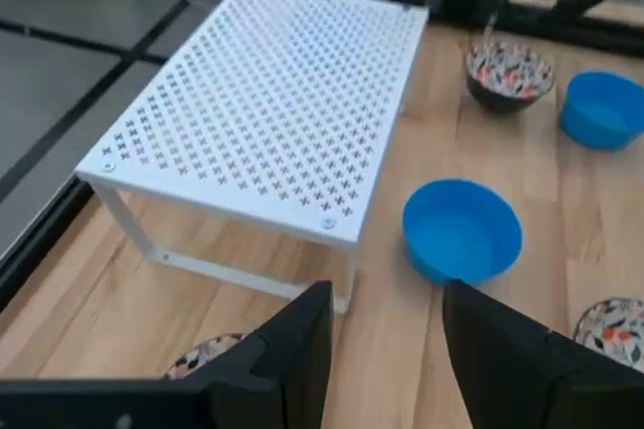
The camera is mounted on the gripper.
Relative to my fingertips, how far to the side is the white floral-patterned mini bowl at (625,328)? right 24cm
Which way in the onboard image, up or down, gets the tool pointing at the white floral-patterned mini bowl at (625,328)? down
Give me the range from the camera to the white floral-patterned mini bowl at (625,328). approx. 37cm
